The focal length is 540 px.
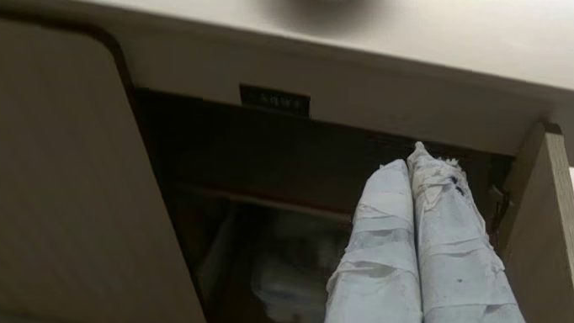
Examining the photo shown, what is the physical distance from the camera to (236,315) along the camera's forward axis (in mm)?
1156

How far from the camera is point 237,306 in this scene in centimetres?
116.4

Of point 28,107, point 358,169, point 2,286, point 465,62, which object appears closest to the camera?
point 465,62

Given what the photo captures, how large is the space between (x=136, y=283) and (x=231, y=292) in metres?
0.273

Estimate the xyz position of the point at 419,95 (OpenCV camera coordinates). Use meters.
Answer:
(0.118, -0.058, 0.473)

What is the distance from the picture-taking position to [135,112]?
58.7 cm

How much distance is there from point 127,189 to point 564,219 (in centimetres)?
50.9

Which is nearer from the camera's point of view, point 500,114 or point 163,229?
point 500,114

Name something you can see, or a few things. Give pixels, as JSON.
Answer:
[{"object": "clear container", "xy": [292, 282]}]

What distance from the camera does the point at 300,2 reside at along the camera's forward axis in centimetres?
48.4

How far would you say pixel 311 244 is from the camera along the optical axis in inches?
41.82

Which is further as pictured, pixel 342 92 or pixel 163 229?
pixel 163 229

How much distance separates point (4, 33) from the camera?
21.02 inches

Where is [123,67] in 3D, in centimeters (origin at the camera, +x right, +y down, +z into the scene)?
(-14.9, -8.6, 54.1)

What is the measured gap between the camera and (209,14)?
47.3cm

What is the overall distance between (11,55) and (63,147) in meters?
0.135

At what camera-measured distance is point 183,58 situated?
1.706ft

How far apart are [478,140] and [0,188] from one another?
2.089 feet
